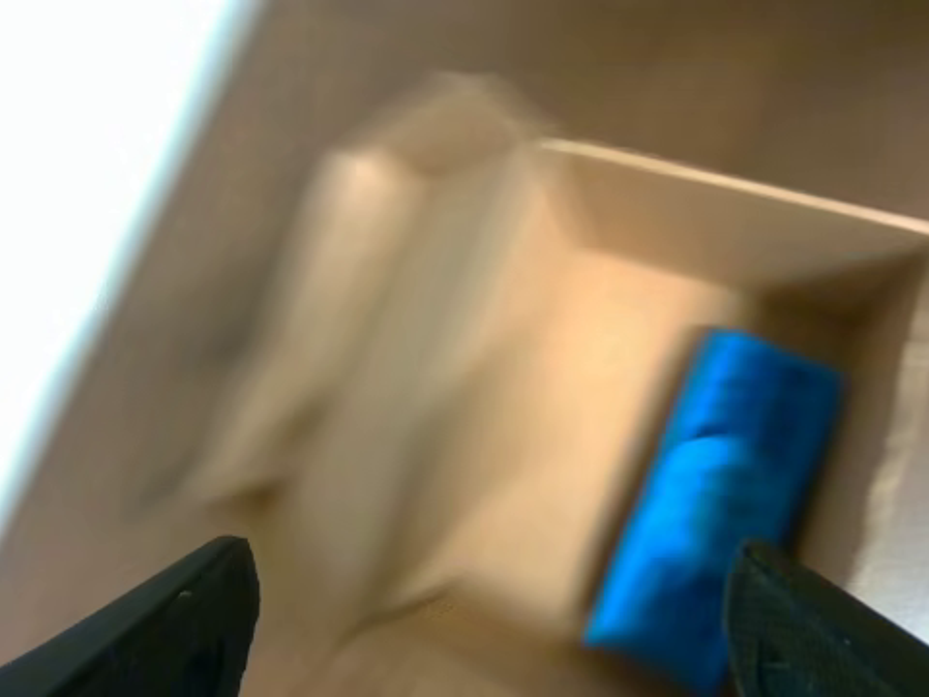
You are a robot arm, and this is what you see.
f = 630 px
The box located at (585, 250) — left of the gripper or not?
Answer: No
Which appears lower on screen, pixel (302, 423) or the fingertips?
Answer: The fingertips
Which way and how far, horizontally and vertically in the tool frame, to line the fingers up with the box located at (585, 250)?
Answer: Right: 53 mm, then down: 27 mm
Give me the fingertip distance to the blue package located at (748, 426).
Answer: Around 206 mm
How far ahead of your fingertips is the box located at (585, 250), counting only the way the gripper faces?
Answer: Around 249 mm
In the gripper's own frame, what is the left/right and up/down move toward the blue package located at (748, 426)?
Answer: Right: 113 mm, then down: 75 mm
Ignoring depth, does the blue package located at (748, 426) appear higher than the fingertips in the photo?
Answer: Yes
